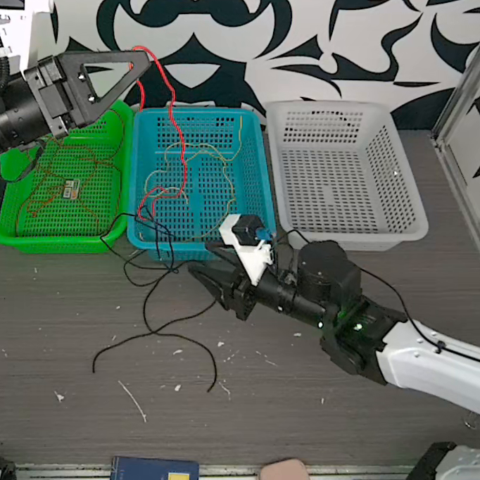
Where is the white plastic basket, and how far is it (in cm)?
(344, 174), 116.3 cm
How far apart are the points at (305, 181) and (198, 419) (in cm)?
55.0
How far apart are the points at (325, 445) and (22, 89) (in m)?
0.705
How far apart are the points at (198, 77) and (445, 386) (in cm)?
80.0
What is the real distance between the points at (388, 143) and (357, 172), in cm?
9.1
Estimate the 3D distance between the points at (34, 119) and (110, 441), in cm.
56.8
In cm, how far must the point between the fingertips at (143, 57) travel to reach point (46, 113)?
10.8
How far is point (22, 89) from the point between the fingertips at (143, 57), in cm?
11.4
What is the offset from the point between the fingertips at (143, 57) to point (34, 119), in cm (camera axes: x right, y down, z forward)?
-9.8, 6.0, -1.7
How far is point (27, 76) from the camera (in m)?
0.447
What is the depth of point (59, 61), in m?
0.471
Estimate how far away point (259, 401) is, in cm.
85.8
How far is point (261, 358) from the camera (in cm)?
90.7
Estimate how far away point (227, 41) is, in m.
1.106
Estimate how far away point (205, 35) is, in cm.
109.5
